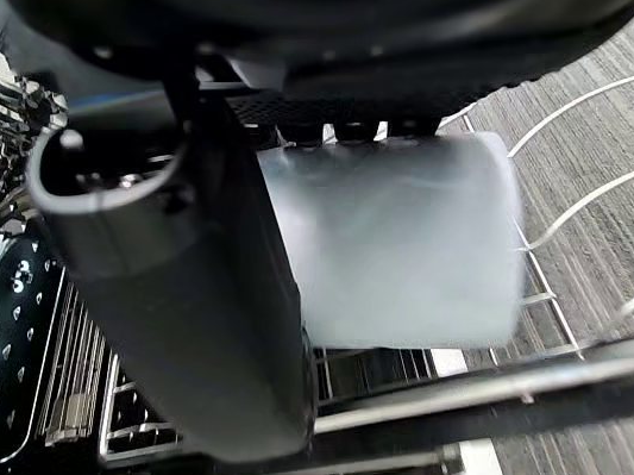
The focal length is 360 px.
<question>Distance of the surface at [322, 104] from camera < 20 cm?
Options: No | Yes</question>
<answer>Yes</answer>
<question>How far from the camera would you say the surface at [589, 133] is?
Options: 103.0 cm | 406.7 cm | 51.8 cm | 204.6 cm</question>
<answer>51.8 cm</answer>
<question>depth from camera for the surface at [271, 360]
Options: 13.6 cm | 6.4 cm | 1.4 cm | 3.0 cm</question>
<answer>6.4 cm</answer>
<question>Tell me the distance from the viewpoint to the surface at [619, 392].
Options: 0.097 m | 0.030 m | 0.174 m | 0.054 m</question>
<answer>0.097 m</answer>
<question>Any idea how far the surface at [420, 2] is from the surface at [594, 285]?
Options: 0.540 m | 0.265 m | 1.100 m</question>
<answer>0.540 m</answer>
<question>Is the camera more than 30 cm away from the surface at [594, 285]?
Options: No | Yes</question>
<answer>Yes</answer>
